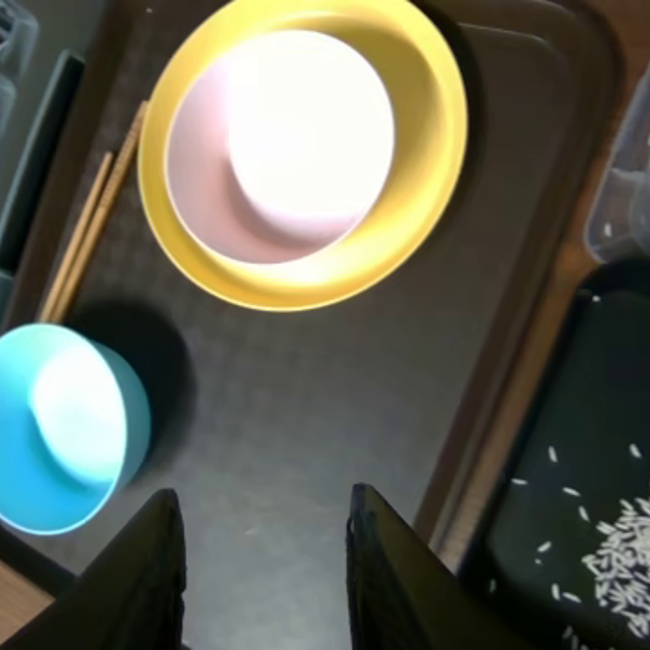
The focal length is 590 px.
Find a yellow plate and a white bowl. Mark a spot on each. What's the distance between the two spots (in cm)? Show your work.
Yellow plate: at (385, 27), depth ≈ 31.0 cm
White bowl: at (280, 143), depth ≈ 33.3 cm
Offset in the image plane ≈ 7.8 cm
Depth offset = 33.3 - 31.0 = 2.3 cm
Distance = √(offset in the image plane² + depth offset²) = √(7.8² + 2.3²) = 8.1 cm
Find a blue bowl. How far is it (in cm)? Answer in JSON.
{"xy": [47, 475], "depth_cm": 37.7}
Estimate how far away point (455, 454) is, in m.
0.295
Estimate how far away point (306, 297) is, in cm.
31.8
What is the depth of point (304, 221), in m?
0.327
